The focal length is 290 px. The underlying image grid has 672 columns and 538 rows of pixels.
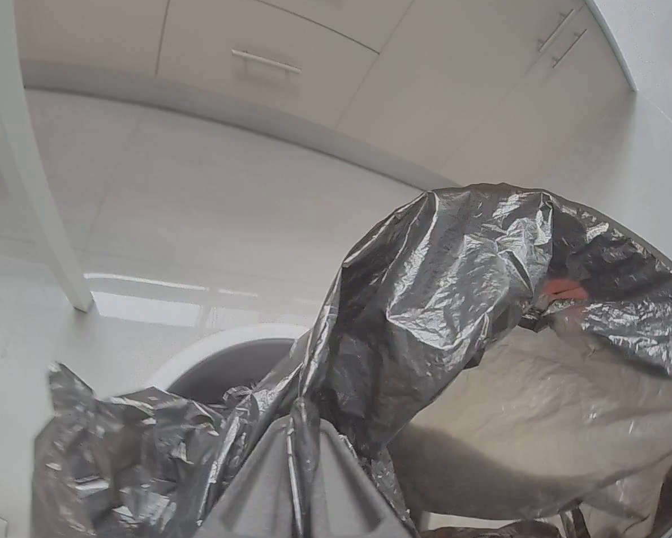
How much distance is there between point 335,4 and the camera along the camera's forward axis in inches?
18.20

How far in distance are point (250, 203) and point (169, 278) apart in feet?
0.818

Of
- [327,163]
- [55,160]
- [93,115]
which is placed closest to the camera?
[55,160]

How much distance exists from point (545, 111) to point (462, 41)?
389 mm

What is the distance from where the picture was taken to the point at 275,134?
76.7 cm

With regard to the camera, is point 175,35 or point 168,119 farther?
point 168,119

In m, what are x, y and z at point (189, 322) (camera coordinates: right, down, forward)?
(-0.224, 0.083, 0.411)

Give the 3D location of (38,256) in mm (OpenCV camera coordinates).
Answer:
(-465, -21, 319)

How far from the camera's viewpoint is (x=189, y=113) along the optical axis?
0.655 meters

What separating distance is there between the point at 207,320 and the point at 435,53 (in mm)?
741

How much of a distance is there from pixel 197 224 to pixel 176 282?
0.431 ft

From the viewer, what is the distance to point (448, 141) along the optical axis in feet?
2.658

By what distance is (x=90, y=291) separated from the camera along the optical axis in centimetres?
34.8

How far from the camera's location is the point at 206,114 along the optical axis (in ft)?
2.197

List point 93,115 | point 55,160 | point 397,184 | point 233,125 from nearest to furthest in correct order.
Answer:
1. point 55,160
2. point 93,115
3. point 233,125
4. point 397,184

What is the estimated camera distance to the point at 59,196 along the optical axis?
0.380m

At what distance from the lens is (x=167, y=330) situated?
0.387 m

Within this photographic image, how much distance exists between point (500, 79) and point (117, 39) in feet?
2.984

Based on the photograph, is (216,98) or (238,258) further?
(216,98)

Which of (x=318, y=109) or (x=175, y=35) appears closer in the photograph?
(x=175, y=35)

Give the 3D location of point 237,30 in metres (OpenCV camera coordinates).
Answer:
(-0.185, -0.485, 0.470)

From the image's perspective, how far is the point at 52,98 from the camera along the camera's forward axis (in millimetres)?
456

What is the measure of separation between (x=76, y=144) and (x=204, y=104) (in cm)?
32.8
